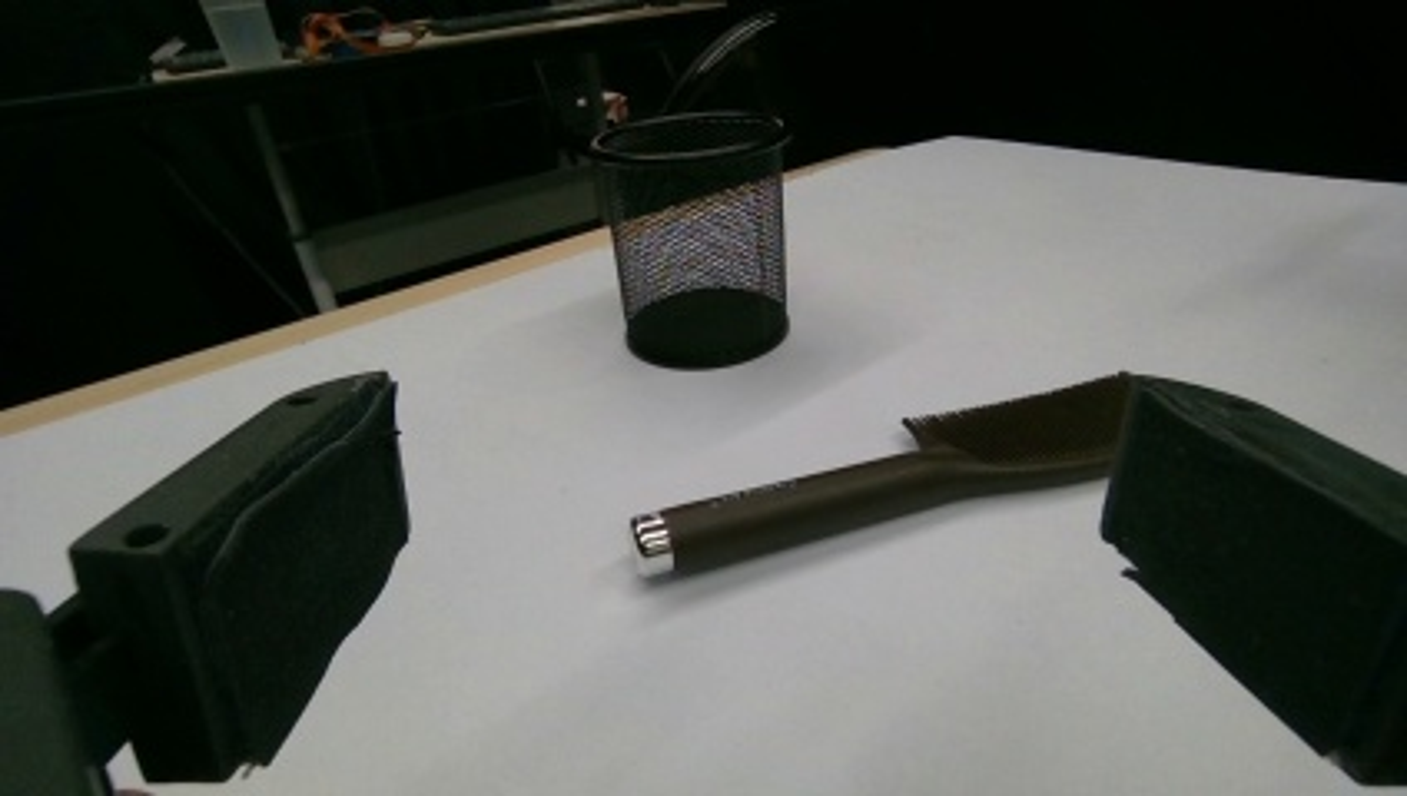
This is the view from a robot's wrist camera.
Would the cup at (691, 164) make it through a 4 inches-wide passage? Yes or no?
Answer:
yes
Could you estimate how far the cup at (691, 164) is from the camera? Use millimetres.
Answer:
The depth is 286 millimetres.
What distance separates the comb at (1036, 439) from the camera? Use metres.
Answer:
Roughly 0.256 metres from the viewpoint.
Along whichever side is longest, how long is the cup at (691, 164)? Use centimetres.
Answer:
I'd guess 12.4 centimetres.
